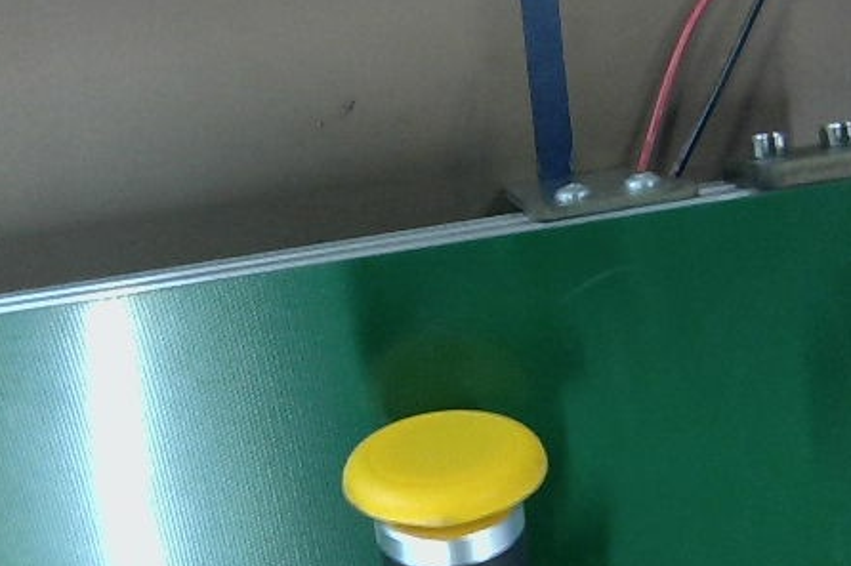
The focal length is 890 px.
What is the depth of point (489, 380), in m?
0.187
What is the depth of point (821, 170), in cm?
17.7
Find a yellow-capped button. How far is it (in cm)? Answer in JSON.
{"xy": [443, 469], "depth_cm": 16.8}
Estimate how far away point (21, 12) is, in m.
0.245
